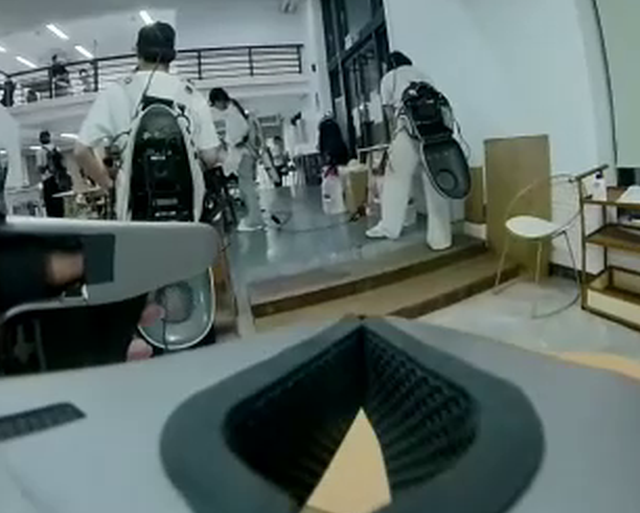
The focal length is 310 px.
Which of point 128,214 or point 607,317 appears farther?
point 607,317

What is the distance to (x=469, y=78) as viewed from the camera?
7.015ft

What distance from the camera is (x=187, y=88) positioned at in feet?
3.854

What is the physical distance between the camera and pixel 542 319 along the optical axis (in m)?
1.568

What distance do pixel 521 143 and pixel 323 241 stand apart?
177.0 centimetres

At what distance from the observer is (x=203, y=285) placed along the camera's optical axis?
1.289 m

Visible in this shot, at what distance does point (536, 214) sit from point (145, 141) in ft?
7.601

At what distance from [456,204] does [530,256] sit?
869 mm

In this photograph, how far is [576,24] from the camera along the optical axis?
1131 mm

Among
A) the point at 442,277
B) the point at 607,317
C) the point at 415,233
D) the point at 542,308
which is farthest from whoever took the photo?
the point at 415,233

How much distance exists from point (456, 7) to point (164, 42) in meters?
2.355

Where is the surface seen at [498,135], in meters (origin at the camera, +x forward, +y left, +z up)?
(2.054, -1.369, 0.868)

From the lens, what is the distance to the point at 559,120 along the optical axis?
1.520m

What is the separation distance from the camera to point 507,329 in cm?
158.3

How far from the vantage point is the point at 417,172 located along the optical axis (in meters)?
2.281

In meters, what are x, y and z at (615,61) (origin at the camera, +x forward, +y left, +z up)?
(1.146, -1.757, 1.028)

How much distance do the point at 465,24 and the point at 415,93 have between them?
0.981 metres

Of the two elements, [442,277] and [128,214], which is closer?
[128,214]

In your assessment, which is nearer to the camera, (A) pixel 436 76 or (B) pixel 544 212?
(B) pixel 544 212

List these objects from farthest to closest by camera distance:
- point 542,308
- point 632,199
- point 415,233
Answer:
point 415,233 → point 542,308 → point 632,199

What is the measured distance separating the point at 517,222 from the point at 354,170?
2076 mm

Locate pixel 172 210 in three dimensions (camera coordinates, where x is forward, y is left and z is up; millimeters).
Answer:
(1213, 582, 158)

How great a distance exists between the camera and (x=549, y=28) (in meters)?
1.308
